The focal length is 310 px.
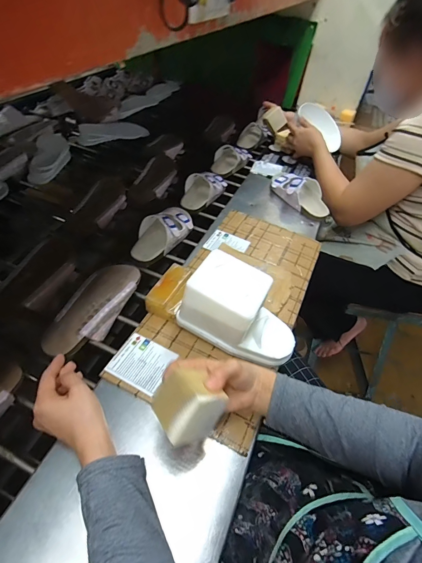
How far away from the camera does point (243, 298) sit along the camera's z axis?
17.61 inches

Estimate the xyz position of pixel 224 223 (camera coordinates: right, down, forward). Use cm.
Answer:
(3.3, -13.8, 73.7)

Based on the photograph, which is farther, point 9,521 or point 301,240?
point 301,240

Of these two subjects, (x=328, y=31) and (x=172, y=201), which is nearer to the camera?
(x=172, y=201)

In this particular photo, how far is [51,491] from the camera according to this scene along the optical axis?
36.0cm

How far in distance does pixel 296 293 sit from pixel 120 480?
1.392 ft

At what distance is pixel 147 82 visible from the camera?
1.501m

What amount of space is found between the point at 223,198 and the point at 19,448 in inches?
30.60

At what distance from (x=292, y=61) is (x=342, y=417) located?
1456 millimetres

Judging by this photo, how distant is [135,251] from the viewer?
0.699m

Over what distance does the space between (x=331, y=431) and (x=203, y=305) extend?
0.739ft

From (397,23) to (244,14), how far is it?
411mm

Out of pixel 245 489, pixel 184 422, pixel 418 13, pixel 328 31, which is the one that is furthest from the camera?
pixel 328 31

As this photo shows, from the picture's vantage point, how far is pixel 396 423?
357mm

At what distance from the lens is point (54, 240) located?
2.151 ft

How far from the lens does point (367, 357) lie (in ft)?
4.468

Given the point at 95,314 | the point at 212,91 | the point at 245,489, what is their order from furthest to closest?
the point at 212,91 → the point at 95,314 → the point at 245,489

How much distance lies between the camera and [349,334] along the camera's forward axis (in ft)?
3.871

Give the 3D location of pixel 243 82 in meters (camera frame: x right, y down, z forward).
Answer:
(0.155, -0.938, 1.463)

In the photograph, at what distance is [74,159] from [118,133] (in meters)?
0.191

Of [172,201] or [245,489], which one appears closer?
[245,489]

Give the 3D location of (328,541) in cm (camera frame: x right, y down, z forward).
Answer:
(8.9, 19.7, 23.5)

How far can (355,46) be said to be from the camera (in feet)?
3.882
